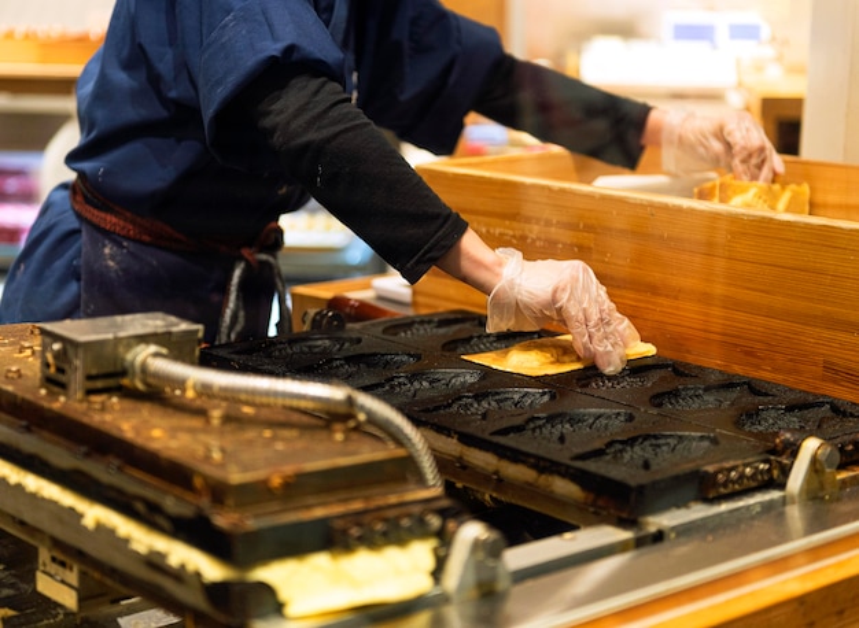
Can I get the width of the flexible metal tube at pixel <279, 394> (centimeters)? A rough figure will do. 2 centimeters
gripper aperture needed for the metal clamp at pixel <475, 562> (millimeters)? 51 millimeters
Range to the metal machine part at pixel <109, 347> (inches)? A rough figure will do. 64 inches
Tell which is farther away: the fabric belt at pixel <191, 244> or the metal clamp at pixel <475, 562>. the fabric belt
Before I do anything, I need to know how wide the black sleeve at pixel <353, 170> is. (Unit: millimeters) 97 millimeters
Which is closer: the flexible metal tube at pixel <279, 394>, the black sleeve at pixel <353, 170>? the flexible metal tube
